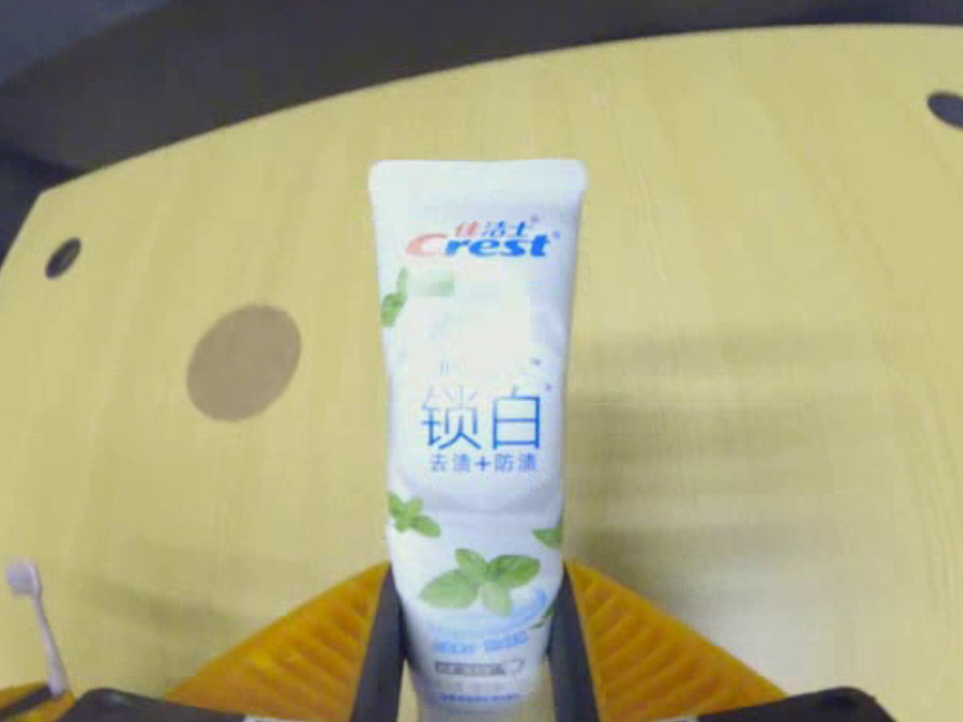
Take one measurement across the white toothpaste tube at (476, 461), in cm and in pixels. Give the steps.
Actual size ~ 3.5 cm
Edges: (386, 461), (563, 461)
Size in pixels = 563 - 386 = 177 px
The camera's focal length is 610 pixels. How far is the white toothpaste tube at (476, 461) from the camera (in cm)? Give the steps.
Depth = focal length * actual size / size in pixels = 610 * 3.5 / 177 = 12.1 cm
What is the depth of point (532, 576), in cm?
11.5
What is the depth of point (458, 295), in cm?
11.5
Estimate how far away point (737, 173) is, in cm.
41.5
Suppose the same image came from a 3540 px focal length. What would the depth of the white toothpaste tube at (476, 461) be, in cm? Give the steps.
Depth = focal length * actual size / size in pixels = 3540 * 3.5 / 177 = 70.0 cm
